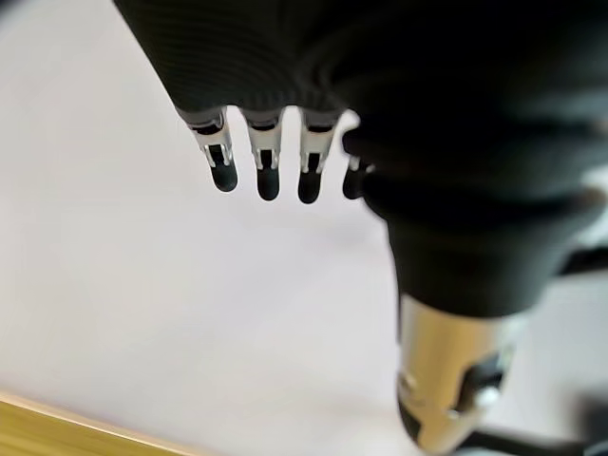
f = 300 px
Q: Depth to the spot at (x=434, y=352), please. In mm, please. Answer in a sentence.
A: The estimated depth of the spot at (x=434, y=352) from the camera is 89 mm.
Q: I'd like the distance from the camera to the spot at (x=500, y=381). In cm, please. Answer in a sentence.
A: The z-distance from the camera to the spot at (x=500, y=381) is 11.4 cm.
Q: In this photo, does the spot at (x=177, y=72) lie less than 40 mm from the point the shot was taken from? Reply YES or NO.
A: NO
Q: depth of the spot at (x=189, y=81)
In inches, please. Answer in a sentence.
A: From the viewpoint of this photo, the spot at (x=189, y=81) is 2.9 in away.
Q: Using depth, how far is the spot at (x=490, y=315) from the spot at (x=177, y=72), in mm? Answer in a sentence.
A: The spot at (x=490, y=315) and the spot at (x=177, y=72) sit about 95 mm from each other.
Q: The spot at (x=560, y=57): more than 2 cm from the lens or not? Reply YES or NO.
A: YES
